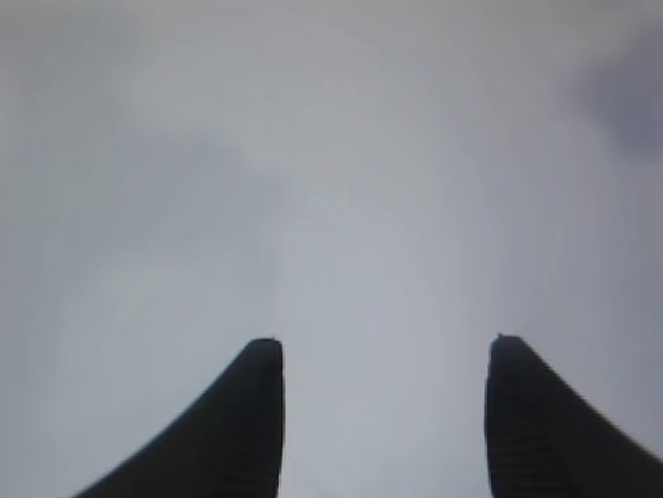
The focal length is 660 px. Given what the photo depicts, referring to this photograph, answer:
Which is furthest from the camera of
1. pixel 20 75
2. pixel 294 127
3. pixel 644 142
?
pixel 20 75

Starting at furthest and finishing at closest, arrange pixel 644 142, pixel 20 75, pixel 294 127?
1. pixel 20 75
2. pixel 294 127
3. pixel 644 142

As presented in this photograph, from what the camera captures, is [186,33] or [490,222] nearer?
[490,222]

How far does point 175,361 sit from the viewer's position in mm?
390

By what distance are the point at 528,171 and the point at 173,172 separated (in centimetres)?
20.2

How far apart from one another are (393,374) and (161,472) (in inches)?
11.40

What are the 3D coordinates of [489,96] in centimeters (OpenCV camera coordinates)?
(8.6, -8.3, 35.4)

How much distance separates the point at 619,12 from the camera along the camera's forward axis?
340mm

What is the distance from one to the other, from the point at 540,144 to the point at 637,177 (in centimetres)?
5.2

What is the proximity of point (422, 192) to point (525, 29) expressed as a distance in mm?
105

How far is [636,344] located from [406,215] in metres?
0.13

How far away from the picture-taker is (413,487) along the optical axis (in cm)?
35.7

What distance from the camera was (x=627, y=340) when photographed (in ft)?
1.10

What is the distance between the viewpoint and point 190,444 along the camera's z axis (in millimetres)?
86

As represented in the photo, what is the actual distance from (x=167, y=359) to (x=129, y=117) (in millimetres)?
144

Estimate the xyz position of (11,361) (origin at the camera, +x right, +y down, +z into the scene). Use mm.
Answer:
(-188, 66, 413)

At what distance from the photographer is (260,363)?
10.7 centimetres

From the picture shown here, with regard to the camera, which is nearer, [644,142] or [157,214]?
[644,142]

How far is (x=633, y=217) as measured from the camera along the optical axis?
1.100 feet

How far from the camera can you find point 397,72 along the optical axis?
366mm

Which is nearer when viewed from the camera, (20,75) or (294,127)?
(294,127)

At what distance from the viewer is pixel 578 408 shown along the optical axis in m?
0.09

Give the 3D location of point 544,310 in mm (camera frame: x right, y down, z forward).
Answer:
(111, 32, 344)
